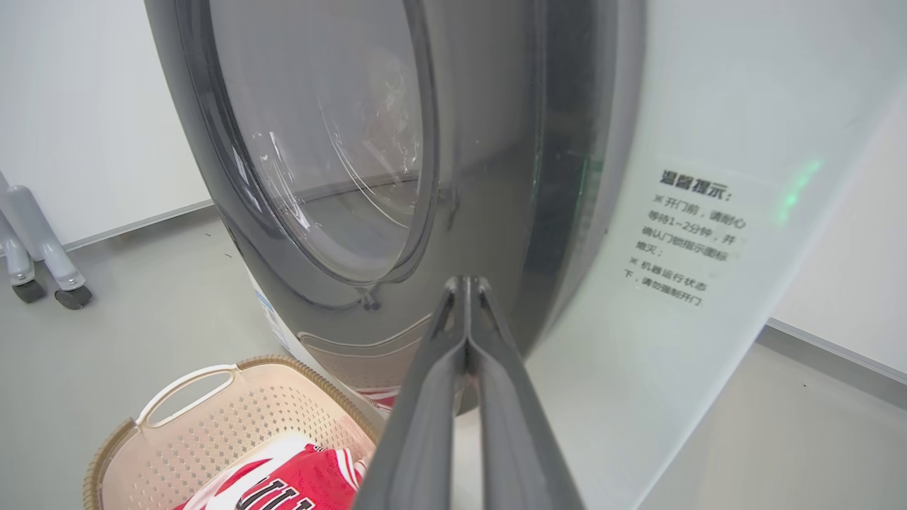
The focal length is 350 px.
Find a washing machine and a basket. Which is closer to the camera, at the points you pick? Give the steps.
Washing machine: at (609, 168), depth ≈ 10.7 cm
Basket: at (159, 459), depth ≈ 35.7 cm
Depths: 10.7 < 35.7
Closer: washing machine
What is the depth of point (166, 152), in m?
0.878
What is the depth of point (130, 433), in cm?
33.5
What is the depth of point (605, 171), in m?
0.107
